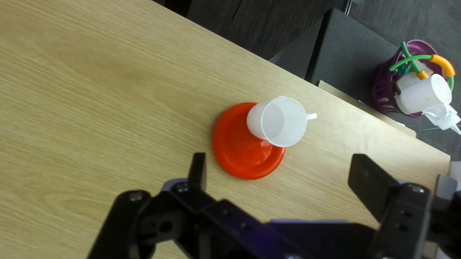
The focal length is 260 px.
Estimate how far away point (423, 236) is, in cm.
8.2
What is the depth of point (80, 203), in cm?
37.5
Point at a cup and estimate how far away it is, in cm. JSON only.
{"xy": [279, 120], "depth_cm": 39.6}
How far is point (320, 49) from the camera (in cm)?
75.4
